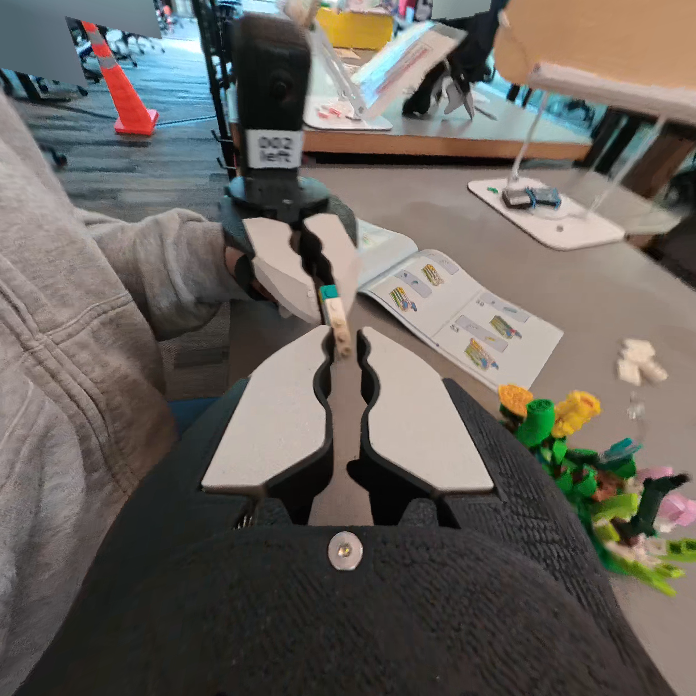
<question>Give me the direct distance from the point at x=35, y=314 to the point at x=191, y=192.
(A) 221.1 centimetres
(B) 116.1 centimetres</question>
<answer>A</answer>
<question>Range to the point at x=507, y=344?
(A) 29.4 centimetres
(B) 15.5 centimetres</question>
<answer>A</answer>
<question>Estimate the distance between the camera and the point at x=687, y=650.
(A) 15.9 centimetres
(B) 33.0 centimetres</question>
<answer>A</answer>
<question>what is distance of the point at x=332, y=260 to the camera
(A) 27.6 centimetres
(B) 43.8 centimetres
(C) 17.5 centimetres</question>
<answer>C</answer>
